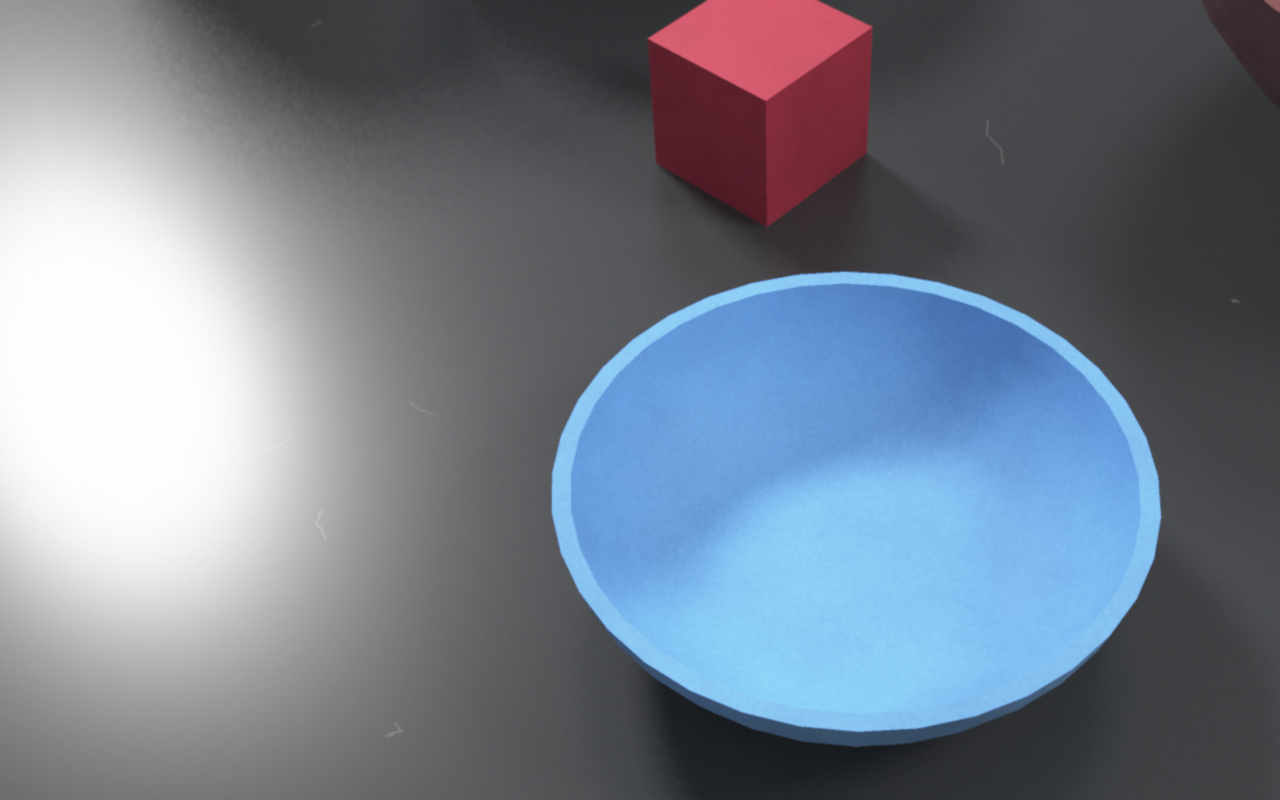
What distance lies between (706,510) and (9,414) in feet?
0.45

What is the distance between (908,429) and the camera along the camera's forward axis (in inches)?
12.41

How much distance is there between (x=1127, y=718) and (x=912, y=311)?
8.0 centimetres

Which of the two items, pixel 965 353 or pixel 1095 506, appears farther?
pixel 965 353

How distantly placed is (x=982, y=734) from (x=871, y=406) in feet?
0.22

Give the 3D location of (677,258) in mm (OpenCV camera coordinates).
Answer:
(8, -29, 359)

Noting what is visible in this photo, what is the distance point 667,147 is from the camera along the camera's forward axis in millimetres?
374

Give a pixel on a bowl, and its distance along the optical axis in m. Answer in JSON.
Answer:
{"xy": [855, 507], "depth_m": 0.306}

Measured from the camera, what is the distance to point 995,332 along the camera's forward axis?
1.008 feet

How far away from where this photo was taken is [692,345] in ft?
1.02

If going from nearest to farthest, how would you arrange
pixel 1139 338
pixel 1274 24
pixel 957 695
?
pixel 957 695 → pixel 1274 24 → pixel 1139 338

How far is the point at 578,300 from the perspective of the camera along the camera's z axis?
1.156ft

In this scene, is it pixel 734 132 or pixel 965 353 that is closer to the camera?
pixel 965 353

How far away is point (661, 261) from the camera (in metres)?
0.36

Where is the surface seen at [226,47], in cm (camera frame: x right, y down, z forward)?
(-9.8, -8.4, 42.0)

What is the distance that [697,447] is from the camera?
312mm

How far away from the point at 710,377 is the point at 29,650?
12.6 centimetres

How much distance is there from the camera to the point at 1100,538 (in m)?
0.28
